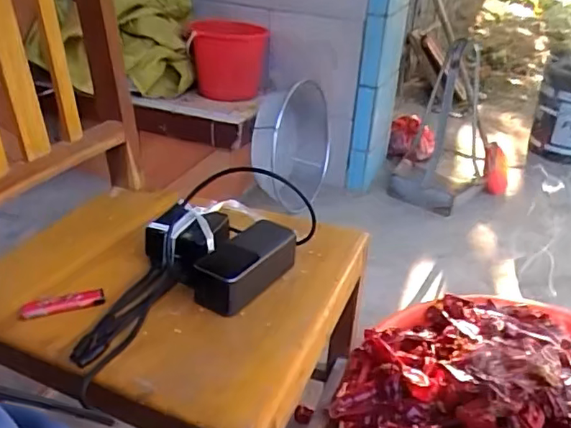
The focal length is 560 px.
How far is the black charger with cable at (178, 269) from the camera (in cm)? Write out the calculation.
Opposite edges: (70, 360), (297, 187)
Real size ~ 31.6 cm
Size in pixels = sqrt((297 - 70)**2 + (360 - 187)**2) = 285 px
Distance = focal length * real size / size in pixels = 560 * 31.6 / 285 = 62.1 cm
